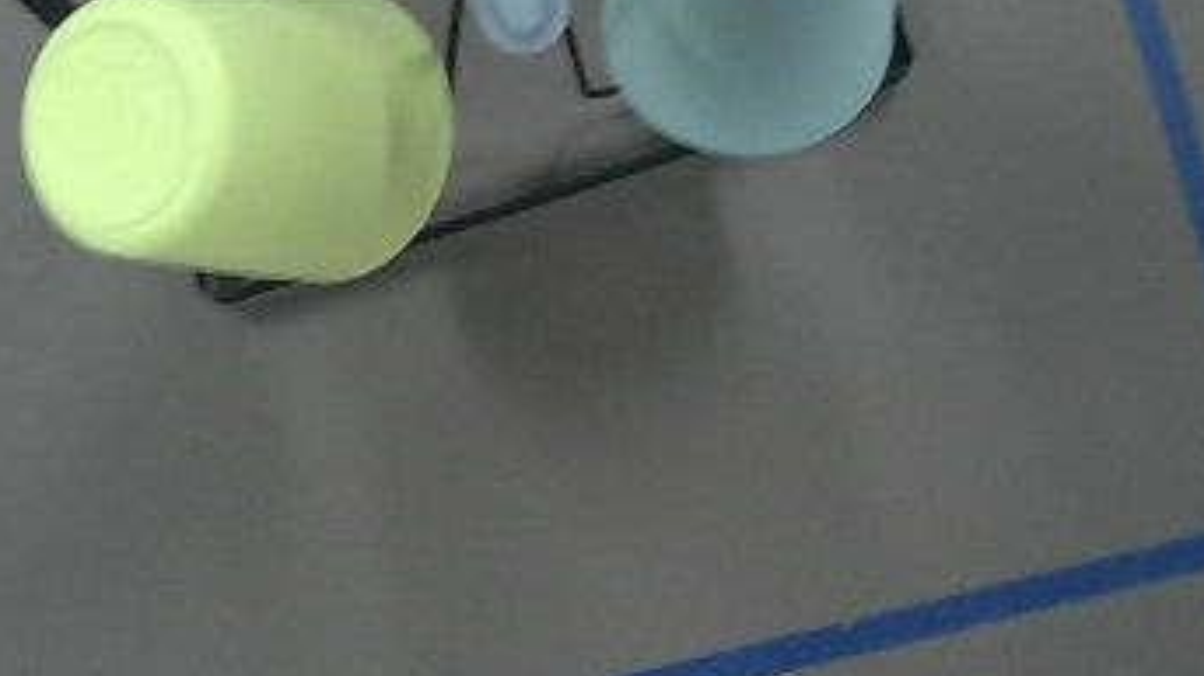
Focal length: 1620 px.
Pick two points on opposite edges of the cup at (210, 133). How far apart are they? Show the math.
Actual size ~ 10.4 cm
Opposite edges: (22, 133), (449, 133)
Size in the image = 449 - 22 = 427 px
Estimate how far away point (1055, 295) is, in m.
0.50
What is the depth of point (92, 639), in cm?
48.4
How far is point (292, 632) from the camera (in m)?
0.48
